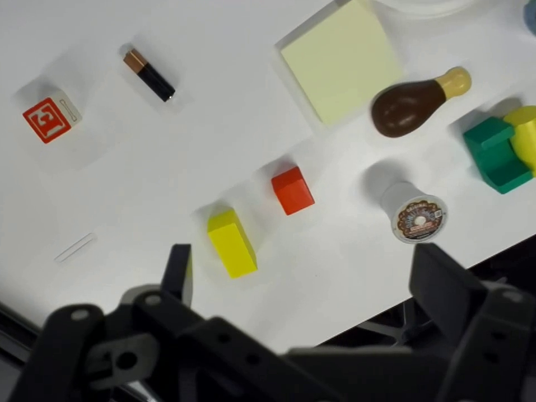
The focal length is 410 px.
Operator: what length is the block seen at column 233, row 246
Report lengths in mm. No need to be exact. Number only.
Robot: 68
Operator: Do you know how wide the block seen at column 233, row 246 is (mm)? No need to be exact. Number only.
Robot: 34
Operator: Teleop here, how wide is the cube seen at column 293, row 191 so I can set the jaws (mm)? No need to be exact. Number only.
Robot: 28
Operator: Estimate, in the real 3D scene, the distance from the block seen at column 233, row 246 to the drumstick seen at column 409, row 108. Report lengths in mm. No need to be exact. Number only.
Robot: 199
